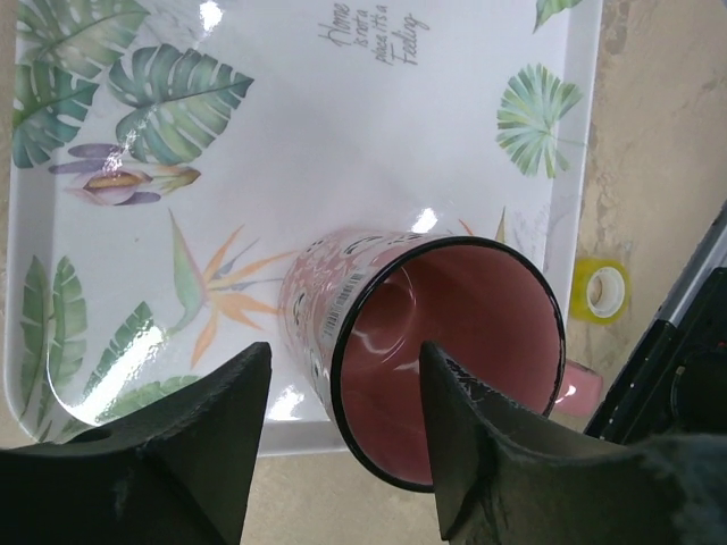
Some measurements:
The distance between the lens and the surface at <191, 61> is 215 mm.
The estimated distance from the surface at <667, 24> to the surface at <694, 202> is 138 mm.
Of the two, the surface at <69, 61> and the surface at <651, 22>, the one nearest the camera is the surface at <69, 61>.
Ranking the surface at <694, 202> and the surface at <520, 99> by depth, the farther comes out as the surface at <694, 202>.
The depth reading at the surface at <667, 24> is 329 mm.
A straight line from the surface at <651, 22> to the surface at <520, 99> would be 141 mm long.
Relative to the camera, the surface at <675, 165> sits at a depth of 344 mm.
